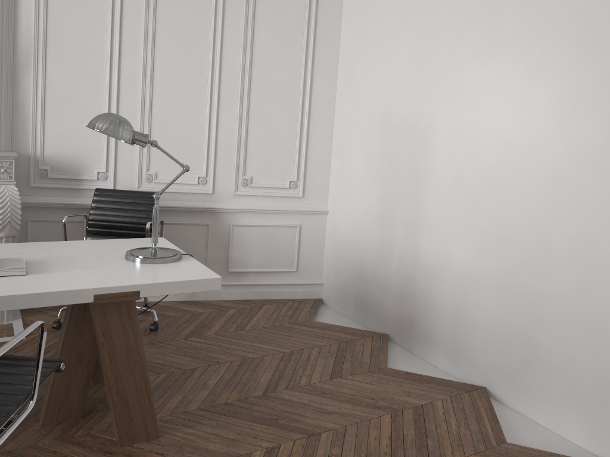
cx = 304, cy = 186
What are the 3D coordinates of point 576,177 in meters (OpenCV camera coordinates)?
(1.37, -0.04, 2.66)

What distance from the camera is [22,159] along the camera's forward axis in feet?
12.7

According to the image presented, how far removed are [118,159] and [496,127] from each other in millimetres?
2744

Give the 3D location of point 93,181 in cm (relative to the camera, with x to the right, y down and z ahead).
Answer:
(-162, -4, 403)

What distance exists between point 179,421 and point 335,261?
217 cm

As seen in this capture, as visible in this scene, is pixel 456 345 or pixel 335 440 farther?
pixel 456 345

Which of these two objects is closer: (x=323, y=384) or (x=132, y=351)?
(x=132, y=351)

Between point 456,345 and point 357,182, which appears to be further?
point 357,182

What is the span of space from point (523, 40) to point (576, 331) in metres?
1.58

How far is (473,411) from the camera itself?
2821mm

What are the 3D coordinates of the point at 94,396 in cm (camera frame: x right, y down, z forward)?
(-108, 108, 270)

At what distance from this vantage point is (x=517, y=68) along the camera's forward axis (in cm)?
296

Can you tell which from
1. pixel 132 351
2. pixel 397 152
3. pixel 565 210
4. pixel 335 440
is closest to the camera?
pixel 132 351

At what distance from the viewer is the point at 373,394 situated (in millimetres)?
2927

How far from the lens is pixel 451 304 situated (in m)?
3.35

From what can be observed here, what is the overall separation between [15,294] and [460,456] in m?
2.02

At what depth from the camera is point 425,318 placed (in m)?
3.55

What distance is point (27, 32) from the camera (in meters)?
3.80

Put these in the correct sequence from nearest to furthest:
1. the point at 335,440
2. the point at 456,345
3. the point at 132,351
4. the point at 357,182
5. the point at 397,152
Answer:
the point at 132,351, the point at 335,440, the point at 456,345, the point at 397,152, the point at 357,182

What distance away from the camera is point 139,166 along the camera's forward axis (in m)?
4.10

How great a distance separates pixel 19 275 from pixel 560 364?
8.58 feet

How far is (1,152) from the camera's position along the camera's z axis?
364 centimetres

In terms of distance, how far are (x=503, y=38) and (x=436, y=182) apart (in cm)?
98
